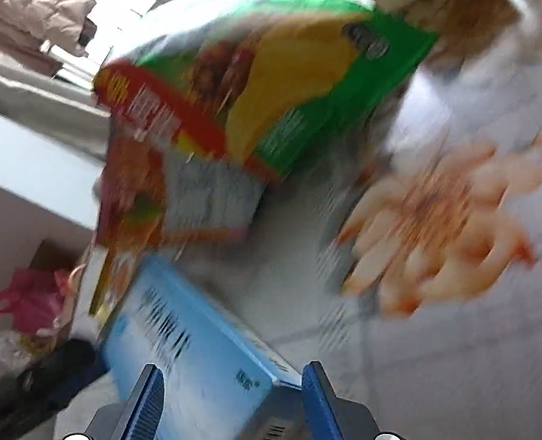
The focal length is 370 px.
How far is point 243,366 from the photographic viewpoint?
13.0cm

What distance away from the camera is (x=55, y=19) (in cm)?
126.1

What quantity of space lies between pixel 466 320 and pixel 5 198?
1.189 metres

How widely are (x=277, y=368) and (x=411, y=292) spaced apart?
0.060 meters

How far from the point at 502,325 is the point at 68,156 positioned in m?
1.358

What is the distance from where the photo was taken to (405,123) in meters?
0.180

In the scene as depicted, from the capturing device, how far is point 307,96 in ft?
0.636

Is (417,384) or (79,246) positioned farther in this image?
(79,246)

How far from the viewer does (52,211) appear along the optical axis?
99.0 centimetres

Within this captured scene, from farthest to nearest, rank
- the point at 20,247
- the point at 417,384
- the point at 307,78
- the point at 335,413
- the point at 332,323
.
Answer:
the point at 20,247 → the point at 307,78 → the point at 332,323 → the point at 417,384 → the point at 335,413

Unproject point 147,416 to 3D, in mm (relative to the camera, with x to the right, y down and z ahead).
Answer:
(-34, 54, 87)

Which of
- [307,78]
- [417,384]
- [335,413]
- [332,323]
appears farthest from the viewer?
[307,78]

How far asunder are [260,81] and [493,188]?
0.409 feet

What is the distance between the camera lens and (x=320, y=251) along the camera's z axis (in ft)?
0.600

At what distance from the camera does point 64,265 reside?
111.4 centimetres

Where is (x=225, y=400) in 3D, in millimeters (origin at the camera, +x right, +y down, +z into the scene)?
(-17, 68, 126)

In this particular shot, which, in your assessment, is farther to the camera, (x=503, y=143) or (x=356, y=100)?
(x=356, y=100)

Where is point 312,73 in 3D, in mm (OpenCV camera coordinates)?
(24, -81, 188)

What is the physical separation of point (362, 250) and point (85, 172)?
4.116 feet

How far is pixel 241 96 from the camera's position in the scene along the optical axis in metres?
0.189

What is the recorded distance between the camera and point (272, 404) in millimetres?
118

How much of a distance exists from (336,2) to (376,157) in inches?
3.76

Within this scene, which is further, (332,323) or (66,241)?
(66,241)
